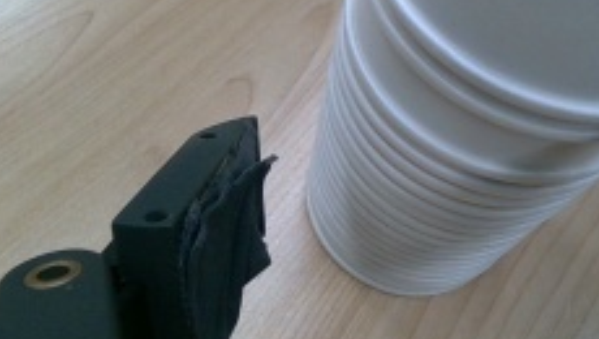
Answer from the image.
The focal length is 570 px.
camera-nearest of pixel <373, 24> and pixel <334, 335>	pixel <373, 24>
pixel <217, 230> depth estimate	8.2 centimeters
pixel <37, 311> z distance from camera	6.6 centimeters
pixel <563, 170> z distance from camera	9.1 centimeters
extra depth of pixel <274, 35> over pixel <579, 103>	14.7 centimeters
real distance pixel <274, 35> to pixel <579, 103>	16.2 centimeters
